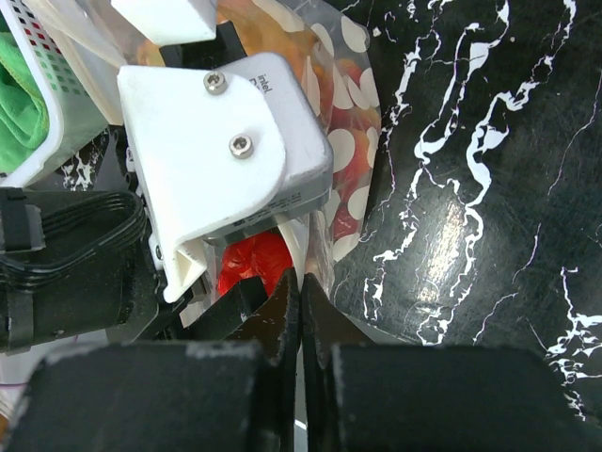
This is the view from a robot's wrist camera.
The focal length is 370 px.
Operator: Check whether pixel x=585, y=87 lies at a greater depth than pixel x=50, y=284. True or false?
Robot: true
Operator: Under 70 mm from the camera, pixel x=142, y=223? True or false?
Robot: false
Operator: What's the depth of pixel x=476, y=147 in this frame? Roughly is fine.
Robot: About 286 mm.
Operator: how far away is pixel x=94, y=131 from the camera in this shot
Roughly is fine.
Robot: Pixel x=94, y=131 sits about 416 mm away.
Operator: Tell me the distance from the camera to pixel x=118, y=321. Roughly is fine.
Robot: Depth: 143 mm.
Operator: At what distance from the camera does pixel x=494, y=267 appear? Roughly is fine.
Robot: I'd estimate 305 mm.
Operator: Find the distance between pixel x=494, y=267 and pixel x=94, y=131. Roughly is fine.
Robot: About 437 mm.
Operator: If you stretched a string from pixel x=118, y=321 straight to pixel x=142, y=223, how long would it be? Roughly is fine.
Robot: Roughly 41 mm.
